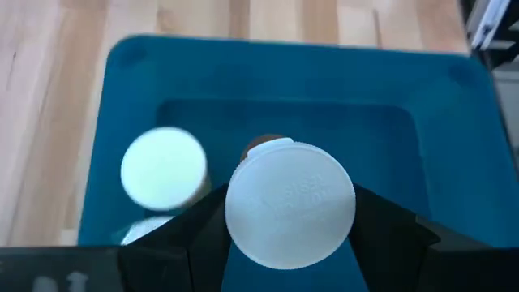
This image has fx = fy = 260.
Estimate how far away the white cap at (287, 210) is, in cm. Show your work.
True span ≈ 4.4 cm
Edge pixels: (269, 267), (310, 145)
Span in pixels = √((310 − 269)² + (267 − 145)²) = 129 px
Depth = focal length × true span ÷ span in pixels = 260 × 4.4 ÷ 129 = 8.9 cm
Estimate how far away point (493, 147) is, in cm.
17.8
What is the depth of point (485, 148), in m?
0.183
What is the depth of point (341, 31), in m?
0.264
